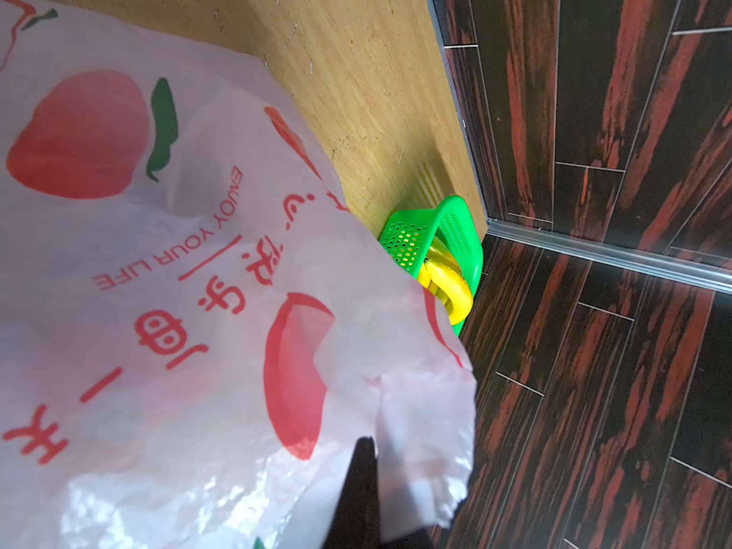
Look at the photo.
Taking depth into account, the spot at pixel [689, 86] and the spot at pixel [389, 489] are 543 millimetres apart.
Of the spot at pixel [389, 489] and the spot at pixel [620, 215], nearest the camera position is the spot at pixel [389, 489].
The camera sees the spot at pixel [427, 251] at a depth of 386 millimetres.
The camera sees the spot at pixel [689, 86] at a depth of 361 millimetres.
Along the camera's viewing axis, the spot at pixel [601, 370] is 655 millimetres out.
